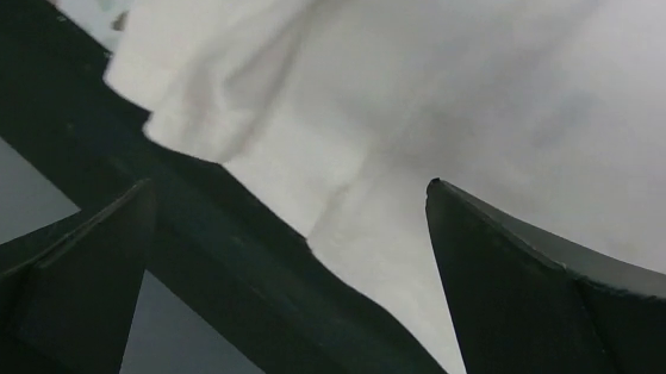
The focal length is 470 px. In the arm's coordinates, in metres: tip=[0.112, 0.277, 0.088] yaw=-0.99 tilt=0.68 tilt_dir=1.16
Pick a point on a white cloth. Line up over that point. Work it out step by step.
White cloth: at (368, 19)
Going straight down, the gripper lands at: (356, 127)
Error right in the image: about 0.004 m
Error up in the image: about 0.048 m
Image right, in the arm's axes = (cos(yaw), sin(yaw)) = (cos(-0.99), sin(-0.99)) = (0.549, -0.836)
Image up, in the arm's axes = (-sin(yaw), cos(yaw)) = (0.836, 0.549)
Move = error right * image right + error up * image up = 0.004 * (0.549, -0.836) + 0.048 * (0.836, 0.549) = (0.042, 0.023) m
New position = tip + move = (0.112, 0.277) + (0.042, 0.023) = (0.154, 0.300) m
Length of the move = sqrt(0.042^2 + 0.023^2) = 0.048 m
Lined up already (within 0.02 m)? 0.048 >= 0.02, so no
